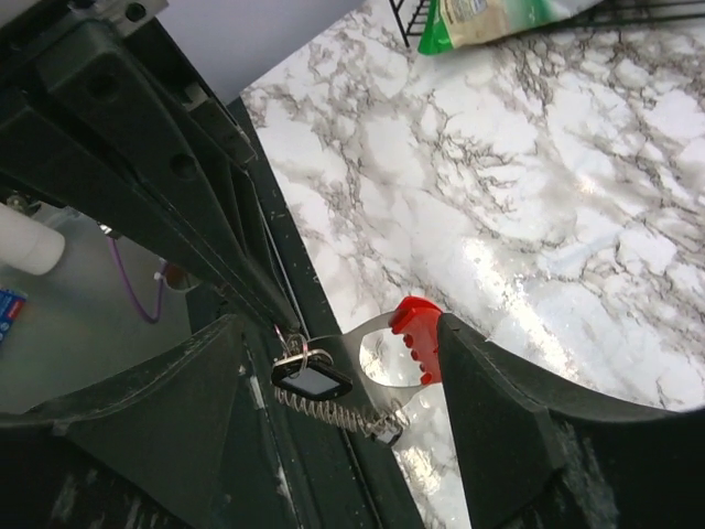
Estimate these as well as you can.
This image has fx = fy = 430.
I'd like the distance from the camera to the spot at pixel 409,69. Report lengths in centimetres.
Around 54.0 cm
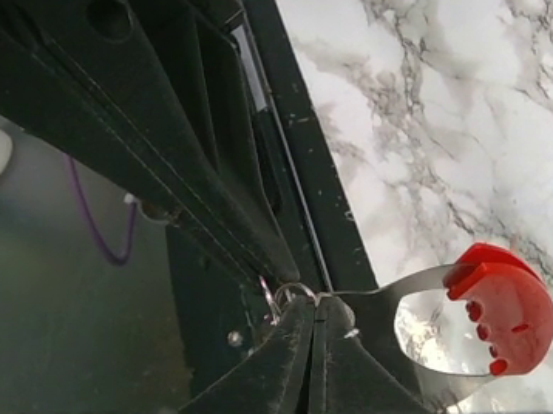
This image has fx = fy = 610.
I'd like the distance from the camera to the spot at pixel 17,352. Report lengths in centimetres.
Around 58.6 cm
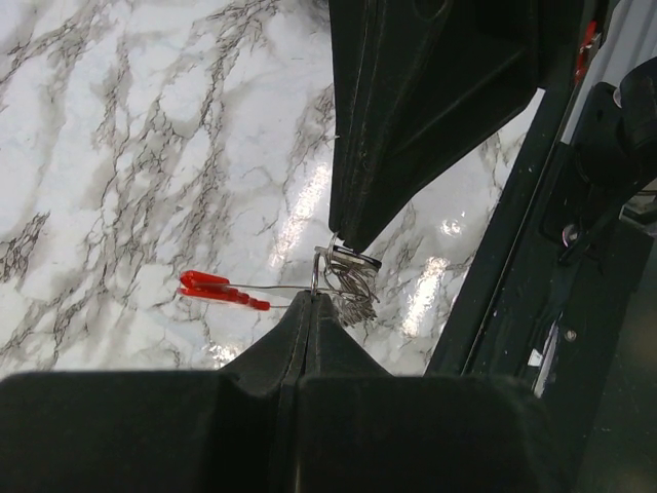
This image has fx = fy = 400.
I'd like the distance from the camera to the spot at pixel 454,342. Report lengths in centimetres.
Around 37.8 cm
